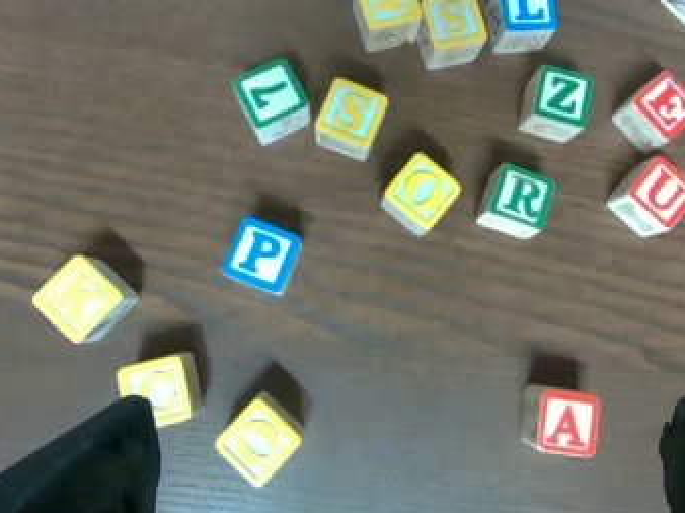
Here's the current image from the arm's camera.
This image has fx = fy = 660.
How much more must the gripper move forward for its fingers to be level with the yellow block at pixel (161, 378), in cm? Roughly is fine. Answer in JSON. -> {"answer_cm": 17}
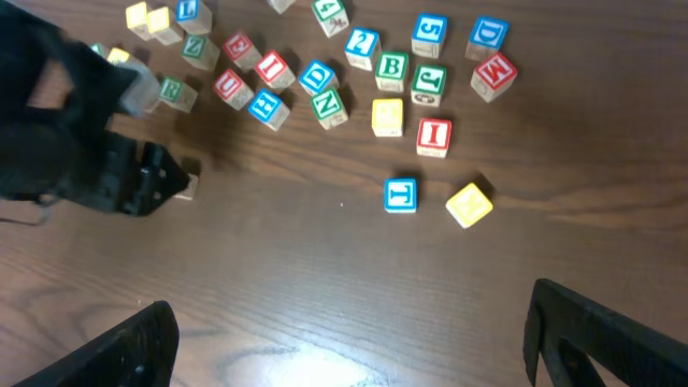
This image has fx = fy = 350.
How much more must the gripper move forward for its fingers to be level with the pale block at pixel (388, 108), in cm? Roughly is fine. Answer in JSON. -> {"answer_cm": 29}
